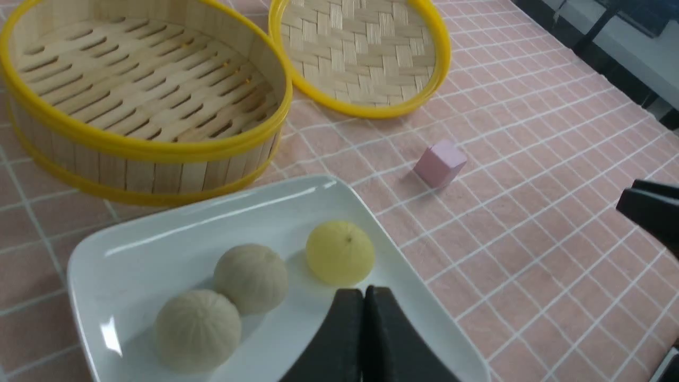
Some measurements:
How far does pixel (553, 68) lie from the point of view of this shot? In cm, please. 75.4cm
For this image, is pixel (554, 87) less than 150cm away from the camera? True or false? True
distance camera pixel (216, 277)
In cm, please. 31.3cm
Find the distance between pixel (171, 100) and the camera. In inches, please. 15.7in
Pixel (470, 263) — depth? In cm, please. 41.6cm
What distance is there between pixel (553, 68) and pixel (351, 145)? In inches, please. 18.0in
